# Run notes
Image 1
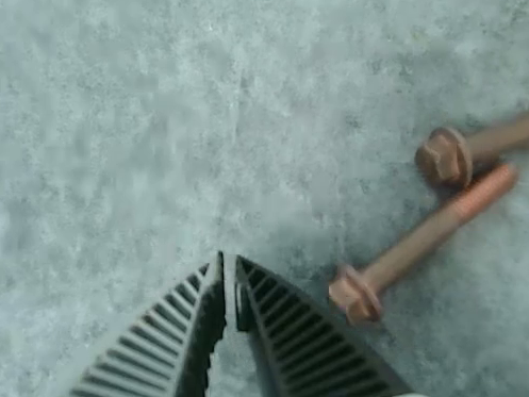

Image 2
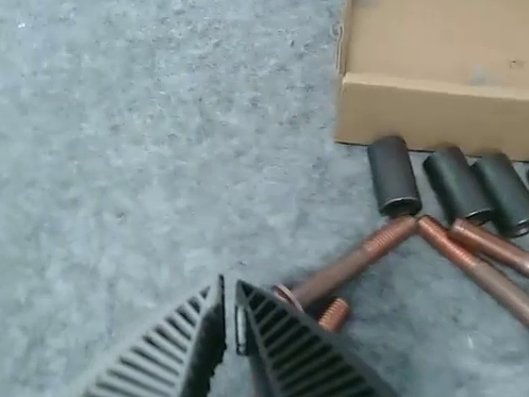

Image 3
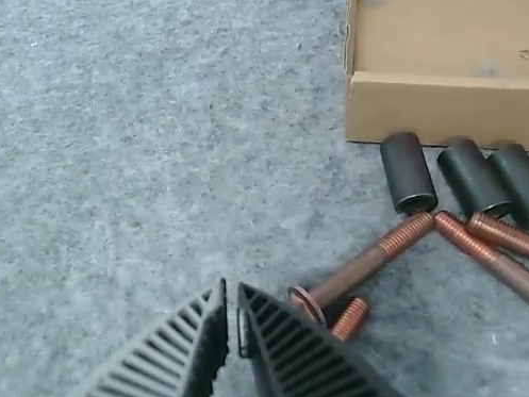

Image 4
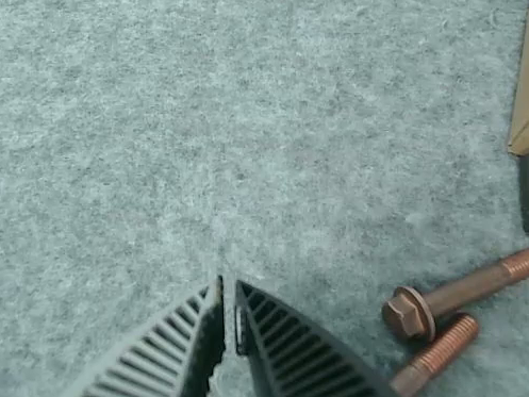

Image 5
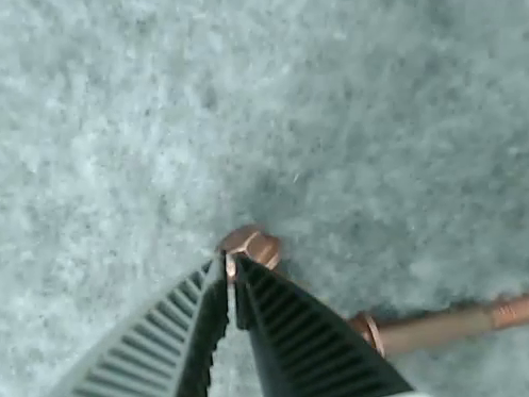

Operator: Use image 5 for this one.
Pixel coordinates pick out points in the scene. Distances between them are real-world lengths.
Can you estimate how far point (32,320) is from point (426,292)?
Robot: 4.7 inches
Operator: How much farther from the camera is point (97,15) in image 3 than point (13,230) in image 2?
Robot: 3.0 inches
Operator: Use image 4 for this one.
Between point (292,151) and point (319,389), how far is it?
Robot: 4.7 inches
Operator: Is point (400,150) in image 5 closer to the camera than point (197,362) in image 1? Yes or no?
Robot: no
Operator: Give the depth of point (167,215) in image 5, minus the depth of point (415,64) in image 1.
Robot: -0.8 inches
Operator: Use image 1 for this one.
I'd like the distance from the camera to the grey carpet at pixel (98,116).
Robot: 6.4 inches
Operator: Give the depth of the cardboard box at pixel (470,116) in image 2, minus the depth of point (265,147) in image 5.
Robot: 2.0 inches
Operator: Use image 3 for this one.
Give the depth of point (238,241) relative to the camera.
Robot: 7.6 inches
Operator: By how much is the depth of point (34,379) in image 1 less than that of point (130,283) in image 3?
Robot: 1.8 inches
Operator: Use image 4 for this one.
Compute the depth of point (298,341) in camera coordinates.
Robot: 3.8 inches
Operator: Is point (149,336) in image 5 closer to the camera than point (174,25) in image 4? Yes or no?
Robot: yes
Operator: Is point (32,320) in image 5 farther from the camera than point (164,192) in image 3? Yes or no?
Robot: no
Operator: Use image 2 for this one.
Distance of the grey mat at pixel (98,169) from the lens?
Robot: 8.5 inches
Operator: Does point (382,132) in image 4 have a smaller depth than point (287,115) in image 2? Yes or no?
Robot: yes
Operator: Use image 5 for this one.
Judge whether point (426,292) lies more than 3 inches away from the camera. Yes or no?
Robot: yes
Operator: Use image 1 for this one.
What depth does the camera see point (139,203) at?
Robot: 6.1 inches
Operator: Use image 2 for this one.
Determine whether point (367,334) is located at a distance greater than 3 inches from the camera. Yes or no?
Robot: yes
